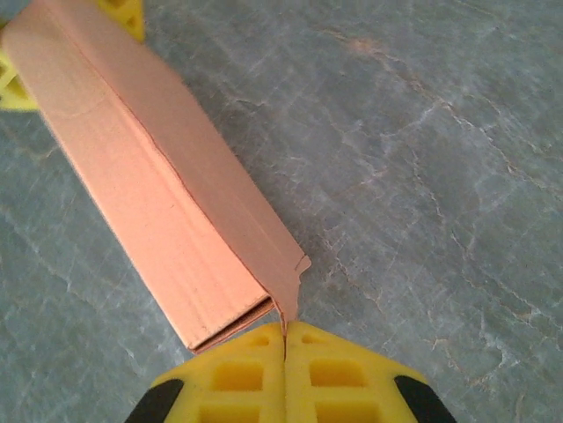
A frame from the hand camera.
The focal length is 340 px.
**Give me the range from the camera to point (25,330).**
23.5 cm.

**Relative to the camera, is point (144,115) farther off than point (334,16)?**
No.

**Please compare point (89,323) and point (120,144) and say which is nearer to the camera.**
Point (120,144).

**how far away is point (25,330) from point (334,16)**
30.1 cm.

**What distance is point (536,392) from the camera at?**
20.0 cm.

